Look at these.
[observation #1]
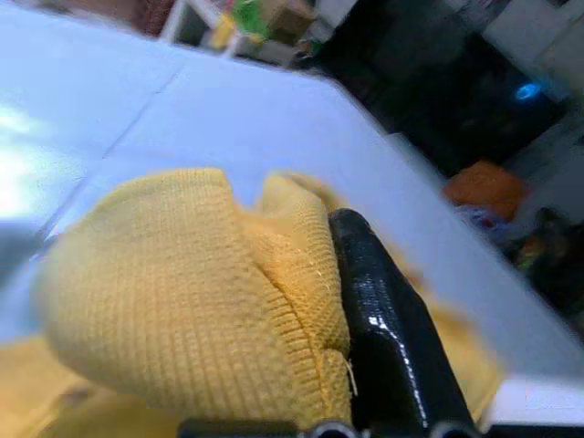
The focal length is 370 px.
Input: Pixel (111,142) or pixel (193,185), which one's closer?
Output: pixel (193,185)
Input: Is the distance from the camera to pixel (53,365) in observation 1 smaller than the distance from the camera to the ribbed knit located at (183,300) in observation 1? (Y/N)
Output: N
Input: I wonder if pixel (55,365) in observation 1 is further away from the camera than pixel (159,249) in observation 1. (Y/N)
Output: Y
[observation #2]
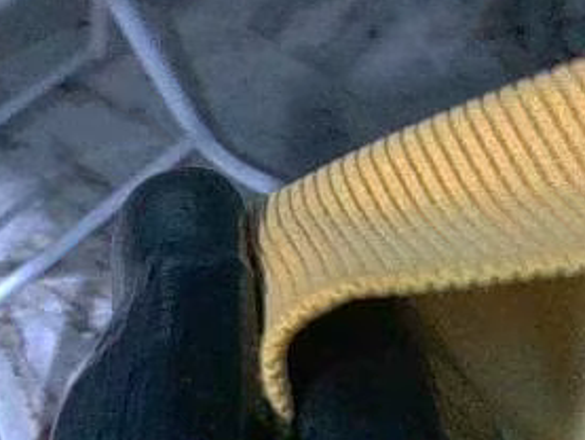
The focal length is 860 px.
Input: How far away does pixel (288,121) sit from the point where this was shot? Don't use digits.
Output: one hundred two centimetres
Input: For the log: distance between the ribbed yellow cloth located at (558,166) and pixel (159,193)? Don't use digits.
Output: four centimetres
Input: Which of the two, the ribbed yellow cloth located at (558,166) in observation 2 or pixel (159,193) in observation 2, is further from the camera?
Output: pixel (159,193) in observation 2
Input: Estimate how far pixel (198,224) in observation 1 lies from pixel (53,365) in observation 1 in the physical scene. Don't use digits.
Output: seven centimetres
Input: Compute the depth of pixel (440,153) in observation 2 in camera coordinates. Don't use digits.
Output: seven centimetres
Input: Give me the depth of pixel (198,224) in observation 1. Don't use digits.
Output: six centimetres
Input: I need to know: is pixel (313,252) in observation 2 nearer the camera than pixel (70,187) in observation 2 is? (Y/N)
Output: Y
